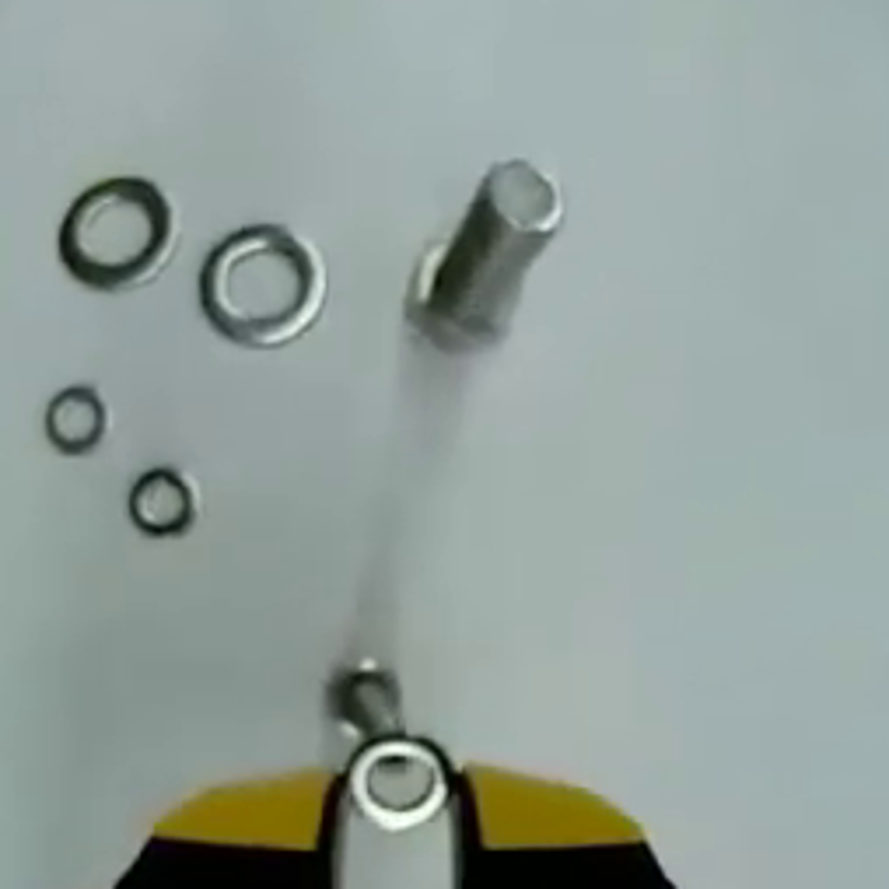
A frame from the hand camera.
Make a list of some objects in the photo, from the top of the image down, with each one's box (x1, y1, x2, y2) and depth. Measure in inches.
1. small metal bolt: [410, 161, 564, 350]; 7.1 in
2. small metal bolt: [326, 658, 402, 742]; 7.3 in

